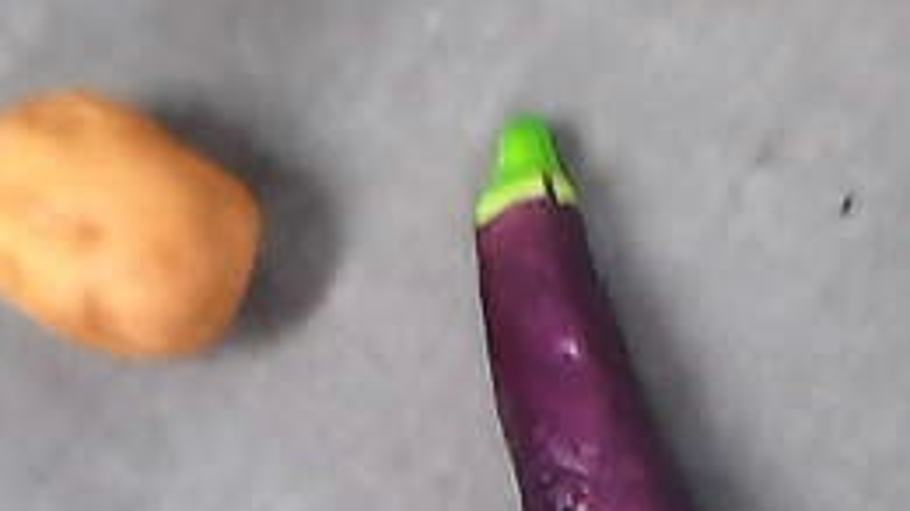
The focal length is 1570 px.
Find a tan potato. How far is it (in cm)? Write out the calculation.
Pixel: (85, 208)
Opposite edges: (36, 319), (164, 127)
Apparent size = √((164 - 36)² + (319 - 127)²) = 231 px
Actual size ≈ 5.9 cm
Depth = focal length × actual size / apparent size = 1570 × 5.9 / 231 = 40.1 cm
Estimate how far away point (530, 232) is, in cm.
38.9
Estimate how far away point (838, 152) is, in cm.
39.5
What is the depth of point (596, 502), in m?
0.359
